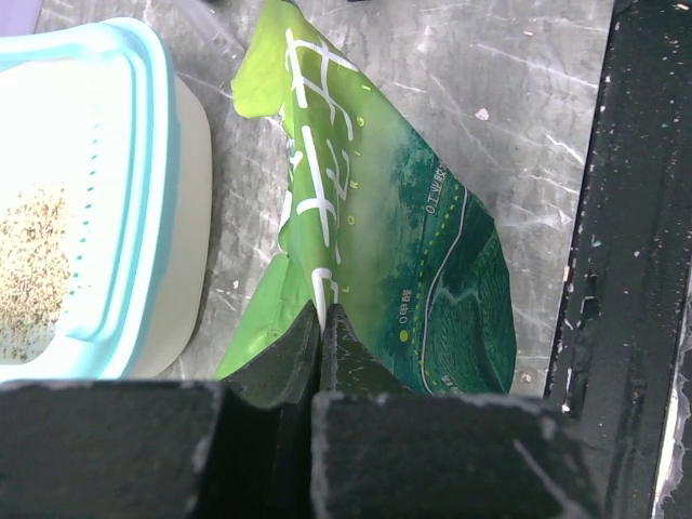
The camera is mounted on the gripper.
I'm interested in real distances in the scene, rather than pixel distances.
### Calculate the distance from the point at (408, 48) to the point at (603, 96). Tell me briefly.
Roughly 15cm.

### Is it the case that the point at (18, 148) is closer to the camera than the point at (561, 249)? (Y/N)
N

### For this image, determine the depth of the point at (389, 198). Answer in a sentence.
It's roughly 16cm from the lens.

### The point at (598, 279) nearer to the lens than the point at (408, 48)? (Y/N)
Y

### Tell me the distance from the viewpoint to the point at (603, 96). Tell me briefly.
Maybe 28cm.

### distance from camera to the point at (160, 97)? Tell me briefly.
About 32cm from the camera.

